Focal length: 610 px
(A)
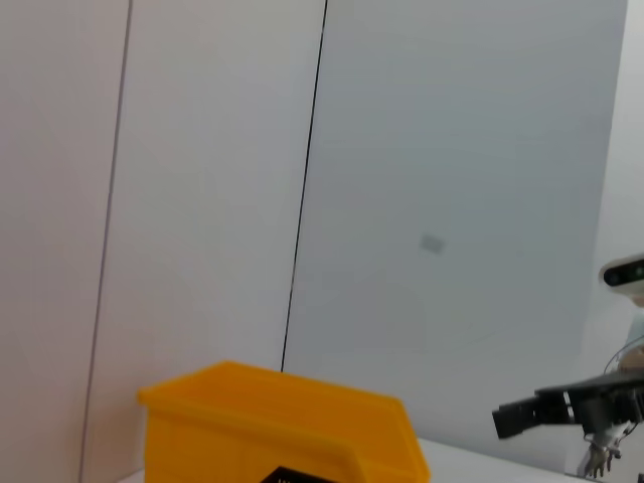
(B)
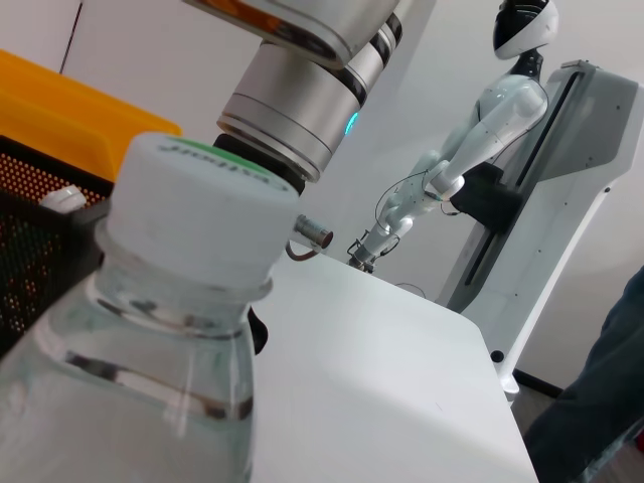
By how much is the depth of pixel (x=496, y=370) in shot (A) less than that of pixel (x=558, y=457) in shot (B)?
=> 50.1 centimetres
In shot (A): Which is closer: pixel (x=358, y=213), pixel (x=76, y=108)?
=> pixel (x=76, y=108)
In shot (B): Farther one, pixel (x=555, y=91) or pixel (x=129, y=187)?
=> pixel (x=555, y=91)
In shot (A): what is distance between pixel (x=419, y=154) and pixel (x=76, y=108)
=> 49.5 centimetres
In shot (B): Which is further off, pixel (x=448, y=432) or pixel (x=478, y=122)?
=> pixel (x=478, y=122)
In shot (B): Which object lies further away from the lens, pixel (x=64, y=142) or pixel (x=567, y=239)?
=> pixel (x=567, y=239)
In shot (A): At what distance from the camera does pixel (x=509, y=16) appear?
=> 82.3 centimetres
